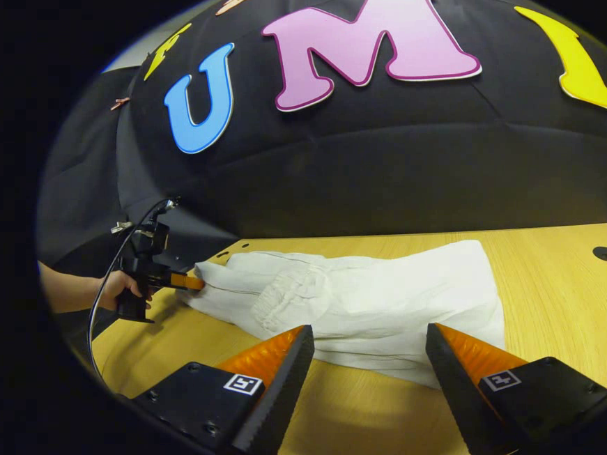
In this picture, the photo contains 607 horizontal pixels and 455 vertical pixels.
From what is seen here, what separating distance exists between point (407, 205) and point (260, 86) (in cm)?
40.7

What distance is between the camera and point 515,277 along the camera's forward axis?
0.193 meters

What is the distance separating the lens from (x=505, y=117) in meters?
0.195

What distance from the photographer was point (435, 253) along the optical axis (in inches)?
11.41

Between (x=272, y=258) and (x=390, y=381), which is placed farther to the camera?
(x=272, y=258)

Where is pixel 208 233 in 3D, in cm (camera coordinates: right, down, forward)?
(-40.7, 2.4, 88.8)

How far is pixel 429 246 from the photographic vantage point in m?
0.376

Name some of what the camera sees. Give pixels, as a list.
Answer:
- tabletop (576, 304)
- trousers (367, 304)

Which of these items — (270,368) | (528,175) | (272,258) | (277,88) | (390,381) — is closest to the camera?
(270,368)

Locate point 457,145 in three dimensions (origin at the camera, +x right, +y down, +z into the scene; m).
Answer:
(0.234, -0.154, 0.269)

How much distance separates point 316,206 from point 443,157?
0.948 ft

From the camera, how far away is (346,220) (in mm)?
487

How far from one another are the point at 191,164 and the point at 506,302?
0.797 meters

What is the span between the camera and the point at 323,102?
336mm

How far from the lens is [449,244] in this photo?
294 mm

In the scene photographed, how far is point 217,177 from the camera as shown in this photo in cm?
58.4

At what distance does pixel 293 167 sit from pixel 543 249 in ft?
1.666

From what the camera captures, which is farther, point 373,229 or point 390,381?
point 373,229
